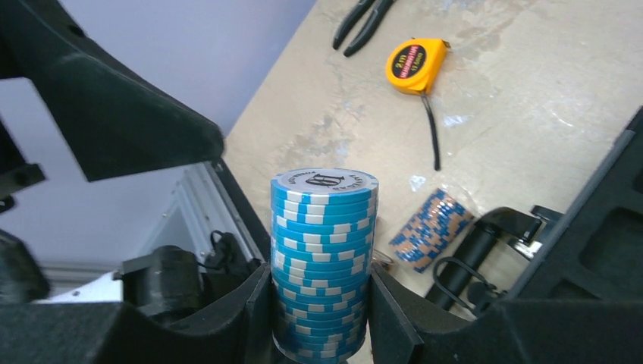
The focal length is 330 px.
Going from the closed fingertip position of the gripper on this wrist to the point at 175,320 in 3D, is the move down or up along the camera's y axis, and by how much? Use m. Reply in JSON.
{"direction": "down", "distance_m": 0.096}

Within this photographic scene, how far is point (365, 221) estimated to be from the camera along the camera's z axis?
0.366 ft

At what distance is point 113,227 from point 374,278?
2.092 feet

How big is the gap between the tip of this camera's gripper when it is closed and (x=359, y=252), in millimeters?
38

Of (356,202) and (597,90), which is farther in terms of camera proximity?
(597,90)

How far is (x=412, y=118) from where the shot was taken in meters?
0.353

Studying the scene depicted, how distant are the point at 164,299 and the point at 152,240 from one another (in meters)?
0.371

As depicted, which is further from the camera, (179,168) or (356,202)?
(179,168)

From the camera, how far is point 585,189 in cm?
20.1

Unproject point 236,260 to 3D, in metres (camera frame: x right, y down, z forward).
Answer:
(-0.127, 0.104, 0.462)

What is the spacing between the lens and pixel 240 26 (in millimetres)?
503

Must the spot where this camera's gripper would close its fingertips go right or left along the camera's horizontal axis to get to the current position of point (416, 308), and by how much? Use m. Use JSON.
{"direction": "right", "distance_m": 0.026}

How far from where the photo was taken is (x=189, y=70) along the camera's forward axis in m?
0.503

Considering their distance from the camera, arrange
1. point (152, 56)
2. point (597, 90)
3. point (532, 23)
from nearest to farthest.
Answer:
point (597, 90) → point (532, 23) → point (152, 56)

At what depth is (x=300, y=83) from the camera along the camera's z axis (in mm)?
486

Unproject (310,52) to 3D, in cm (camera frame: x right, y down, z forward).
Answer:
(-2.5, -19.9, 49.1)

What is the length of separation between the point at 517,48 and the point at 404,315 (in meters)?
0.316

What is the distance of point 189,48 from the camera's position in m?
0.485

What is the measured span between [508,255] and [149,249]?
62.6cm

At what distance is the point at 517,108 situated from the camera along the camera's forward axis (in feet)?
0.948

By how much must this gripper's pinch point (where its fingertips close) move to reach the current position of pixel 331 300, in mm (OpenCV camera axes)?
(4, 3, -33)

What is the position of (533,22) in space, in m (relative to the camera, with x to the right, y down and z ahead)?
(0.190, -0.151, 0.299)

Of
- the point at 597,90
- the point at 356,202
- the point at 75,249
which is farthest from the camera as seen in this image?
the point at 75,249

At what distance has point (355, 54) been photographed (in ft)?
1.414

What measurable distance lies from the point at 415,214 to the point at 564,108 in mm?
148

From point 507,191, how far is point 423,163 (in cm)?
8.3

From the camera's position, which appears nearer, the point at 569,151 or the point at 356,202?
the point at 356,202
